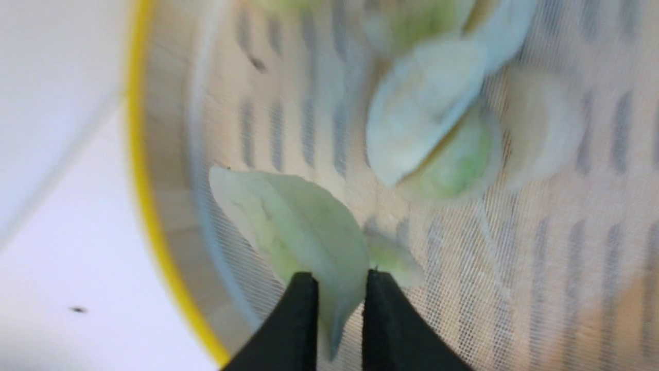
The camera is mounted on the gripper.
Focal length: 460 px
Edge to edge, the pale green dumpling at (454, 176) spans 4.0 cm.
